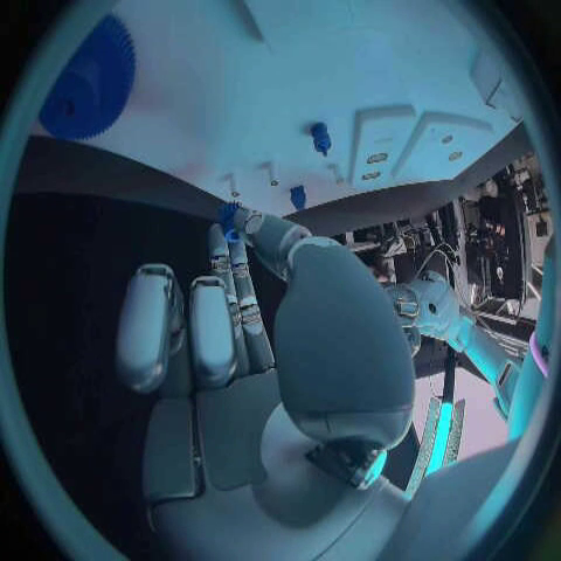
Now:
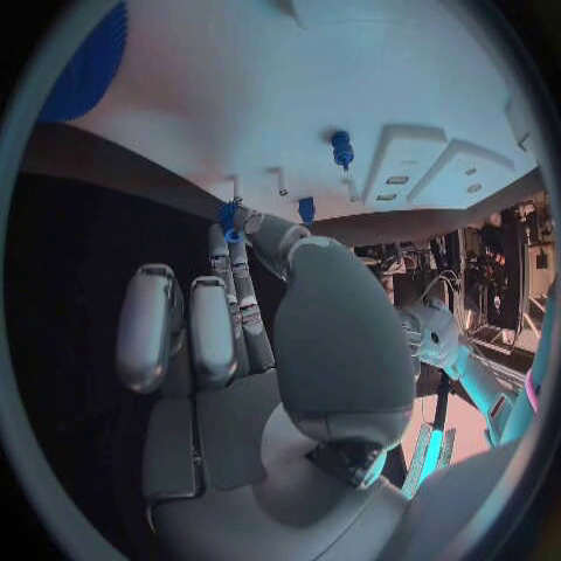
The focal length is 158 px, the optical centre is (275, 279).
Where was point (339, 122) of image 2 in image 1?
[315, 115]
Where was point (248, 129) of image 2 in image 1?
[238, 132]
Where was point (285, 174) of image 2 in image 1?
[275, 167]
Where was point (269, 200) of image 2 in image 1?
[262, 191]
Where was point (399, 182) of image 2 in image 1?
[379, 160]
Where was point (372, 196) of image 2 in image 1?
[357, 177]
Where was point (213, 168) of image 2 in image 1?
[210, 169]
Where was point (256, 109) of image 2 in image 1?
[243, 115]
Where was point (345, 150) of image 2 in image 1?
[323, 138]
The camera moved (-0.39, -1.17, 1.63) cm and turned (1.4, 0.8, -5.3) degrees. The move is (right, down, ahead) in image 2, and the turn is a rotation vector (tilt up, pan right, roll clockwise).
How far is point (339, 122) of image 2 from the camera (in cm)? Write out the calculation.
Same point in image 1: (315, 115)
Lens distortion: too large to triangulate
Depth by eye ≈ 7.5 cm
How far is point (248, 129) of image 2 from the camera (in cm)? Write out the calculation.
Same point in image 1: (238, 132)
Lens distortion: too large to triangulate
Depth by eye ≈ 8.1 cm
